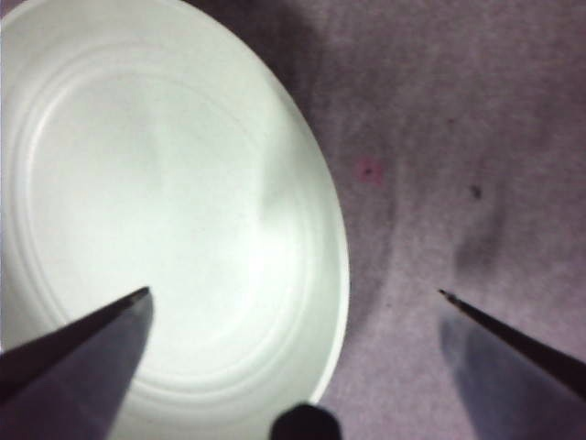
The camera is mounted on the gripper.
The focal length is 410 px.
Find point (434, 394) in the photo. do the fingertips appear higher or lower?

Higher.

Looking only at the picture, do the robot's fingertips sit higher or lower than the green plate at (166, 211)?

Lower.

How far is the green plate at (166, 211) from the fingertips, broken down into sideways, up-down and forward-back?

Left 2.4 inches; up 0.3 inches; forward 2.5 inches.

